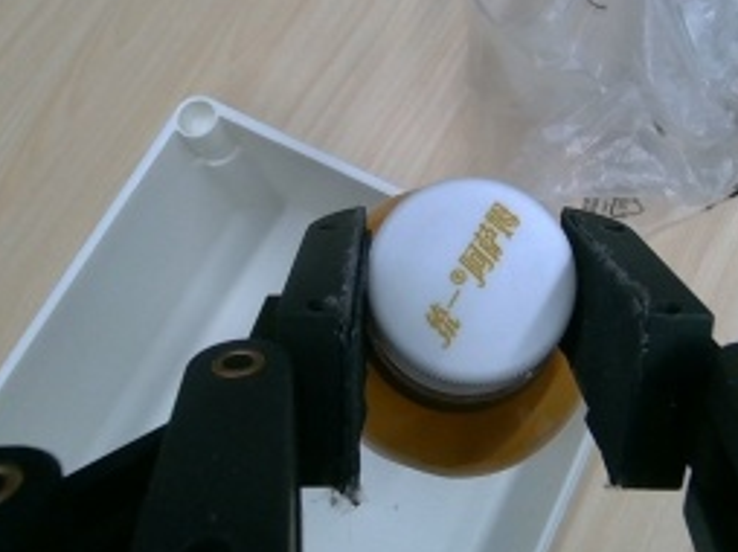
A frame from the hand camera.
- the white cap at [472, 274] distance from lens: 9.2 cm.
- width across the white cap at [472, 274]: 3.0 cm.
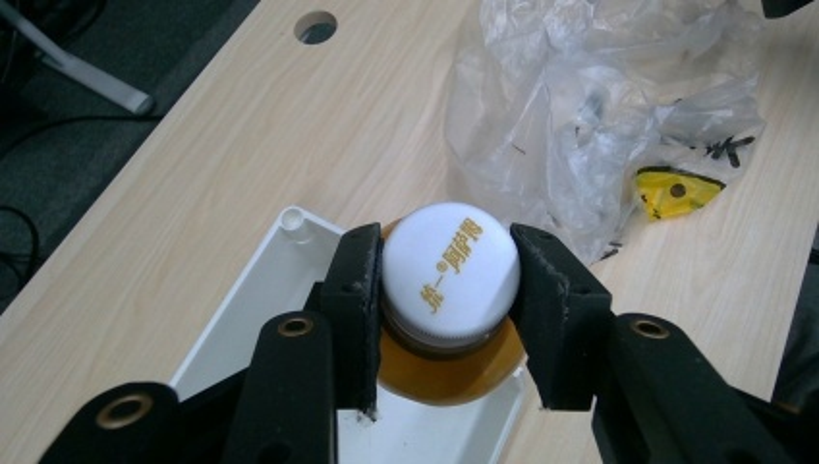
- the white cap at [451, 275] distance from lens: 9.1 cm.
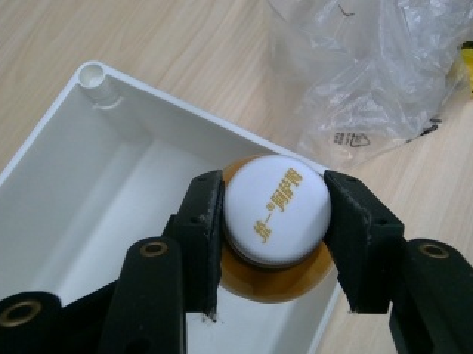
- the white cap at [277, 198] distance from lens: 9.1 cm.
